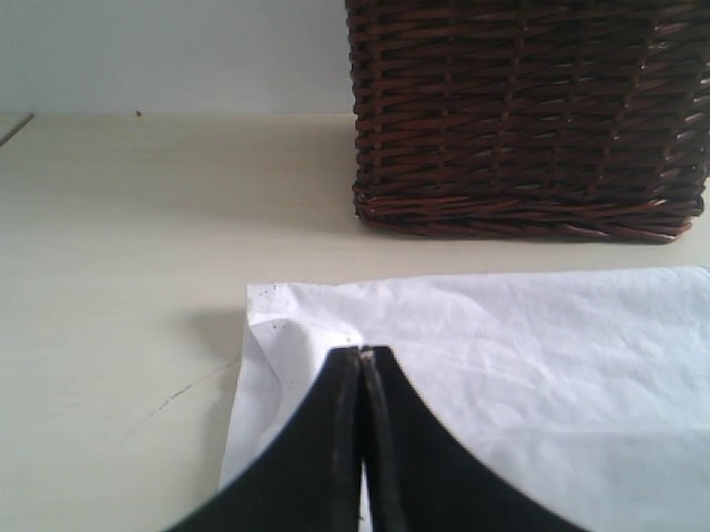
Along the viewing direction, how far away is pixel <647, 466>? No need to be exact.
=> Maybe 0.27 metres.
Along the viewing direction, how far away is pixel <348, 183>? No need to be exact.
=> Maybe 0.53 metres.
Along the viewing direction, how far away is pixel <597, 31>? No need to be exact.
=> Maybe 0.35 metres.
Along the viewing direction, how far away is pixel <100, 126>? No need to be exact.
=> Maybe 0.63 metres.
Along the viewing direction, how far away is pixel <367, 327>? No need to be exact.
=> Maybe 0.36 metres.
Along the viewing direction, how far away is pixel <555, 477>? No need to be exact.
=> Maybe 0.27 metres.
